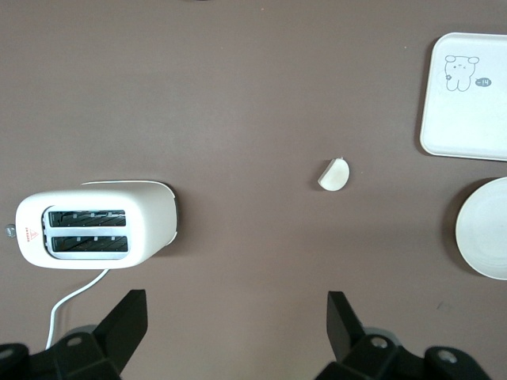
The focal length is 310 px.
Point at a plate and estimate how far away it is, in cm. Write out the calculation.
Position in the image: (481, 223)
Endpoints: (481, 187), (481, 273)
Size in the image = 273 - 187 = 86 px
Physical size: about 16.7 cm
Distance from the camera = focal length * physical size / size in the image = 310 * 16.7 / 86 = 60.2 cm
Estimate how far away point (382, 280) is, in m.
0.624
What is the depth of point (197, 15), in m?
0.586
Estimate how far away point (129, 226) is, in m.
0.478
